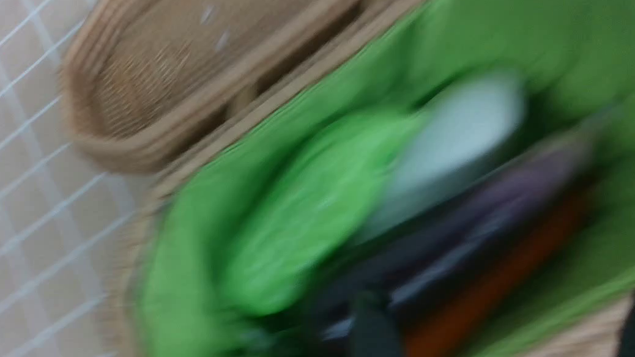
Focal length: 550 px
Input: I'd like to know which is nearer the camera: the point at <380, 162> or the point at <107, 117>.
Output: The point at <380, 162>
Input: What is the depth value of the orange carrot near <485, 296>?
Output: 0.234 m
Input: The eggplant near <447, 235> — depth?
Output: 0.229 m
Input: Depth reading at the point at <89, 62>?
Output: 0.380 m
